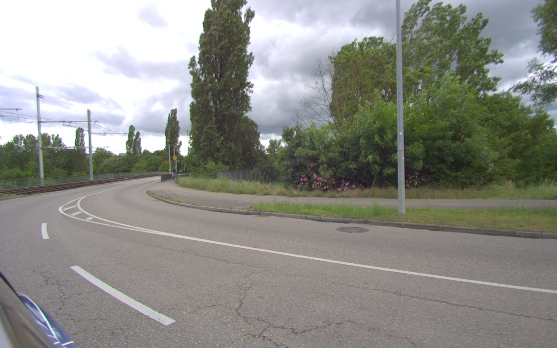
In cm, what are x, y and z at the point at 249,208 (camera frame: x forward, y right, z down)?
(1143, -96, 137)

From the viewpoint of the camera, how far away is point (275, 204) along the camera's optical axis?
12318 millimetres

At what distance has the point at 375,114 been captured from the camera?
14.5m

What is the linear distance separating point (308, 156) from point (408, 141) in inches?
212

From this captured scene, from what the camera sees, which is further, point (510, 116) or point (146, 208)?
point (510, 116)

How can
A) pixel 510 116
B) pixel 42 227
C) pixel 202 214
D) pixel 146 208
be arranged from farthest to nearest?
pixel 510 116 → pixel 146 208 → pixel 202 214 → pixel 42 227

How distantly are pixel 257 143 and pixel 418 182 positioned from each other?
28.4 metres

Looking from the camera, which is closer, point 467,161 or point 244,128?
point 467,161

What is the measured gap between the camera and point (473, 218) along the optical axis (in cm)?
796

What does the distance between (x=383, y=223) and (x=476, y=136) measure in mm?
9100

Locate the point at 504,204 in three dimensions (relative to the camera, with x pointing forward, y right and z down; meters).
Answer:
(10.60, 8.43, 1.14)

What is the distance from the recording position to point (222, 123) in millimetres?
32998

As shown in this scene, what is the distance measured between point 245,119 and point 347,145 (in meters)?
21.4

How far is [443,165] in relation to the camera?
47.7 feet

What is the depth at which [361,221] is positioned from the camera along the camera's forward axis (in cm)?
883

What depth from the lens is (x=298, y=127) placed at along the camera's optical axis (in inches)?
705

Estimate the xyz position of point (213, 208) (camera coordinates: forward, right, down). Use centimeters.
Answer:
(1245, -259, 148)

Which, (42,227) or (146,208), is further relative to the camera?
(146,208)

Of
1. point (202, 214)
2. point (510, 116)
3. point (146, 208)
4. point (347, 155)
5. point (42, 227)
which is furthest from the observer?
point (510, 116)

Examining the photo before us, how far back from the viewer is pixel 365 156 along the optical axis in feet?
50.7

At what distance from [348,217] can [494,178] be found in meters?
14.0

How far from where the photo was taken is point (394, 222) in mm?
8393

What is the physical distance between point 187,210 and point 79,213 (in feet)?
13.4
